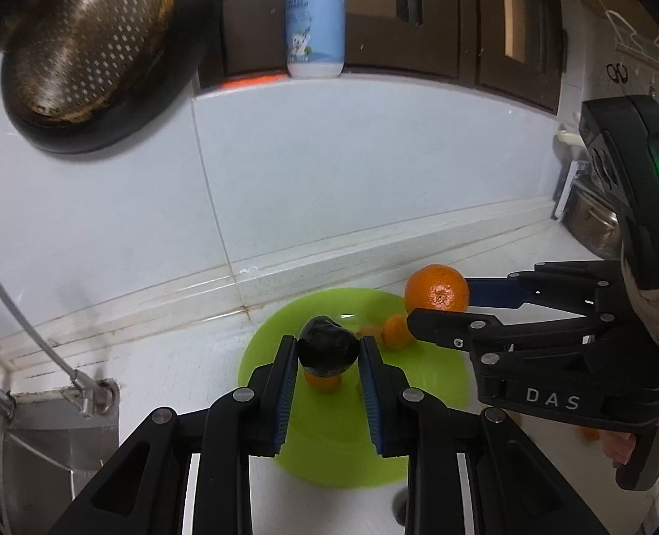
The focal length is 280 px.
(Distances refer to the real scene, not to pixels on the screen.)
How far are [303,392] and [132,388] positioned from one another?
0.663 feet

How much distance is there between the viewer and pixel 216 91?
7.57 inches

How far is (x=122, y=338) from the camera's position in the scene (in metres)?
0.278

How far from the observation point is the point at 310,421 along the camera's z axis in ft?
0.712

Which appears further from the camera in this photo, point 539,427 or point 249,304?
point 249,304

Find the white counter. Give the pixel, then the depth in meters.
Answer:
[174, 373], 0.255 meters

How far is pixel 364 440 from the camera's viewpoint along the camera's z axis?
202 mm

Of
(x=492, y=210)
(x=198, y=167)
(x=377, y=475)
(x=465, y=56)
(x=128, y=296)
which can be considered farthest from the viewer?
(x=492, y=210)

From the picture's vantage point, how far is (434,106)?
0.888ft

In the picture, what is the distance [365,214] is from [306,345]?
248 millimetres

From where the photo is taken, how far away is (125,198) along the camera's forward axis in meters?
0.207

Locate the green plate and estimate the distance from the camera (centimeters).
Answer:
[353,453], 19.0 centimeters

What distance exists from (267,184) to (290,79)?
110 millimetres

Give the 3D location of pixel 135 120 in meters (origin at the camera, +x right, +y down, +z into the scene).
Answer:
(-0.158, -0.122, 0.160)

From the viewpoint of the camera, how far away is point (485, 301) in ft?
0.483

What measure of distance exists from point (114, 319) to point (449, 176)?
482mm

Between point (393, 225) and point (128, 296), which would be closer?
point (128, 296)

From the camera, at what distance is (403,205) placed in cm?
34.8

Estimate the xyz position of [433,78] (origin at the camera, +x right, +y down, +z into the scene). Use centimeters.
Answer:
(14.9, -27.4, 30.8)

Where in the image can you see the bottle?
(315,24)
